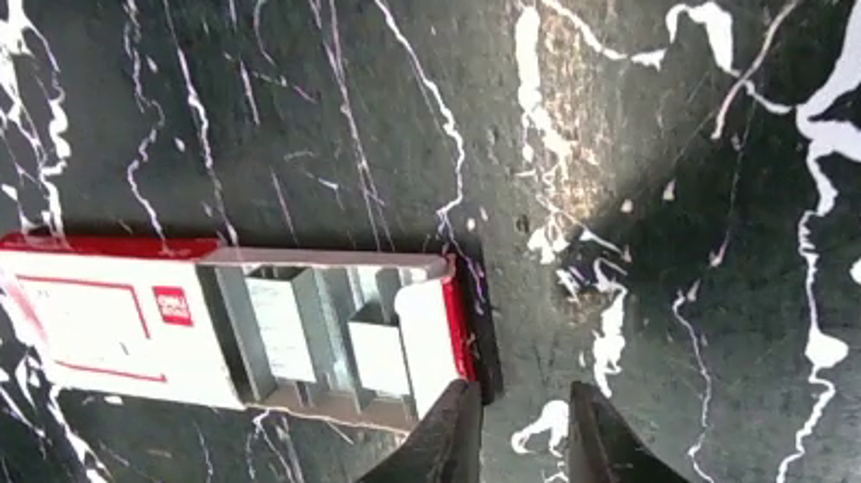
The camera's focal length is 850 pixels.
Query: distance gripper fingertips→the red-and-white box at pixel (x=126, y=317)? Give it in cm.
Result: 10.7
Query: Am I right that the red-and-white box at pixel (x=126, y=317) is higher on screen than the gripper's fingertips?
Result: yes
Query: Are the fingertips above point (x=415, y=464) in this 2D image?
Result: yes
